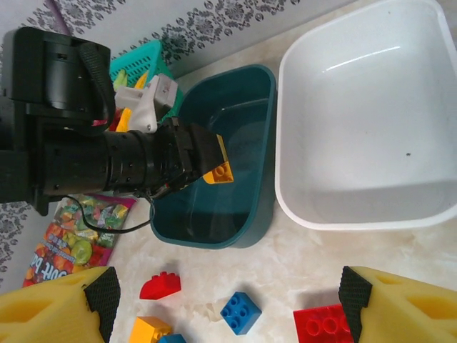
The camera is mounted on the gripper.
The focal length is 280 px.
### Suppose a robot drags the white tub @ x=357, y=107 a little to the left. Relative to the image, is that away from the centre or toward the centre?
toward the centre

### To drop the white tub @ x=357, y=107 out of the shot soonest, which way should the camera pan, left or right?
left

